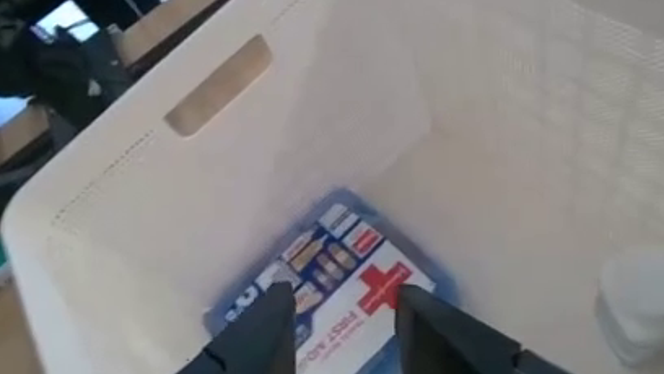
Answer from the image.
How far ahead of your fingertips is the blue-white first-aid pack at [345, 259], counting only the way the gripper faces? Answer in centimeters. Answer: Still 25.6 centimeters.
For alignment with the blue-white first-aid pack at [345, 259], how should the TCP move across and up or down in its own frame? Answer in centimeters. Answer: It's 2.0 centimeters right and 11.1 centimeters down in the gripper's frame.
